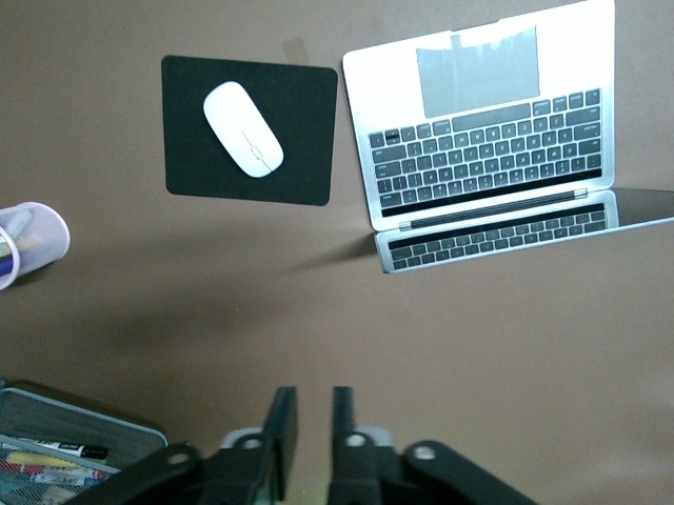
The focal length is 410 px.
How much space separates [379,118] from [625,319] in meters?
0.43

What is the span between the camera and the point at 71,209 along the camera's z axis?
0.52 m

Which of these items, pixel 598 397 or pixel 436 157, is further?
pixel 598 397

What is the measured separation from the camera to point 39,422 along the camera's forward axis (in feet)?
1.88

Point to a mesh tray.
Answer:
(63, 436)

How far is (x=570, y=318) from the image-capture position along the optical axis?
0.55m

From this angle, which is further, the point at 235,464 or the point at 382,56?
the point at 382,56

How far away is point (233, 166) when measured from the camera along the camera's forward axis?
501 mm

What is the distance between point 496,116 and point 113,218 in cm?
49.2

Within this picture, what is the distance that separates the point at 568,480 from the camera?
0.63m

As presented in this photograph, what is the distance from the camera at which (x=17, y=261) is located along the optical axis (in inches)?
17.40

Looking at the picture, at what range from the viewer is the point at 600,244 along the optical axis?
1.719 feet

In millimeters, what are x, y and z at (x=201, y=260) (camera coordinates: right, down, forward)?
(-182, 5, 537)

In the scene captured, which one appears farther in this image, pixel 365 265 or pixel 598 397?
pixel 598 397

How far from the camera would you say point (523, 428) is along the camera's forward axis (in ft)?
1.98

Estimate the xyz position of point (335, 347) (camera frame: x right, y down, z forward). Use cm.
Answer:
(-0.7, 12.7, 57.1)

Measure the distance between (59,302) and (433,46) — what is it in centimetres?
58.3

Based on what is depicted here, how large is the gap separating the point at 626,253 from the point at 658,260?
1.79 inches
